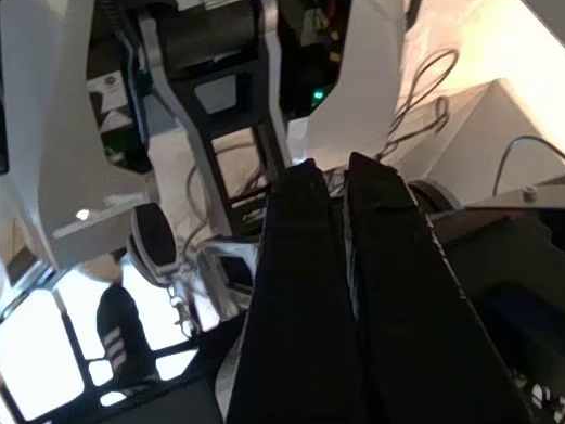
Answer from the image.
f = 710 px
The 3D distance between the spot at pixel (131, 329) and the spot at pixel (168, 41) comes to 855 mm.
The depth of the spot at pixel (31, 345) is 1630 mm.
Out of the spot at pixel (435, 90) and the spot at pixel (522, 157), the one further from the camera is the spot at pixel (435, 90).
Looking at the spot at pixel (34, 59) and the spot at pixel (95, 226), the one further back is the spot at pixel (95, 226).
